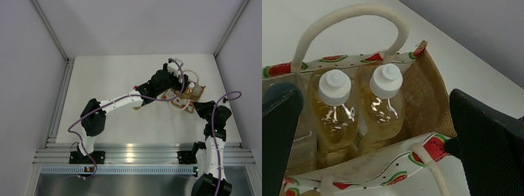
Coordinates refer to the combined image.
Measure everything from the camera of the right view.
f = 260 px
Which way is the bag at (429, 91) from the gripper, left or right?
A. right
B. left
A
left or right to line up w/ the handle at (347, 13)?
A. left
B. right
A
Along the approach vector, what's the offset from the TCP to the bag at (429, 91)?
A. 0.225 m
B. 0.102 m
B
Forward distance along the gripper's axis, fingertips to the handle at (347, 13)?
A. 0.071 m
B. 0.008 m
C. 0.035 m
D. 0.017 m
A
